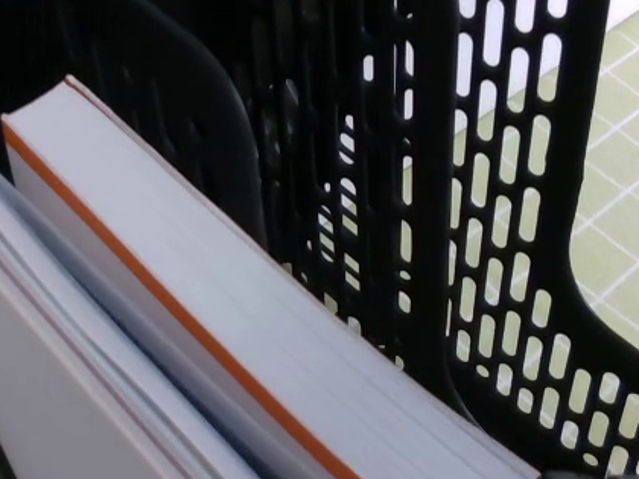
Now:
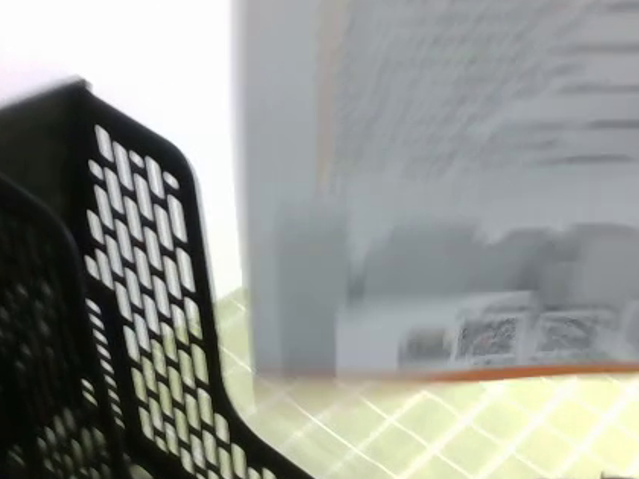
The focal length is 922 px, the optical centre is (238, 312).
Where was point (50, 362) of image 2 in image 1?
[338, 206]
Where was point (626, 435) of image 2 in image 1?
out of view
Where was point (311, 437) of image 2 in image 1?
hidden
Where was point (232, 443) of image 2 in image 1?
[555, 331]
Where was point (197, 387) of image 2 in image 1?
[513, 249]
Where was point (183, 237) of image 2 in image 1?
[559, 14]
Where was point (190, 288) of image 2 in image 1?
[547, 97]
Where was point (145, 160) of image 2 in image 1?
out of view
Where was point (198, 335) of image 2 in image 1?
[538, 174]
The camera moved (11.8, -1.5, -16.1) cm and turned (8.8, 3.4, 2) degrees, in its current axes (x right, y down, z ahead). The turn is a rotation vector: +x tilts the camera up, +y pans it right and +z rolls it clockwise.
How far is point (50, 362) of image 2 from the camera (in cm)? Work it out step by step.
Same point in image 1: (338, 206)
Lens distortion: small
Without the rotation = (338, 206) rotated by (-8.8, -3.4, -2) degrees = (281, 346)
Parallax in x = 281 - 50 = 231 px
Pixels from centre = 281 - 238 = 43 px
Depth = (focal length × move right - pixels from centre × move ahead) / parallax = (922 × 11.8 - 43 × (-16.1)) / 231 = (10879.6 - (-692.3)) / 231 = 11571.9 / 231 = 50.1 cm
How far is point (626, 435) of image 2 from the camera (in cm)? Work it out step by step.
Same point in image 1: out of view, so can't triangulate
Depth by eye ≈ 77.4 cm
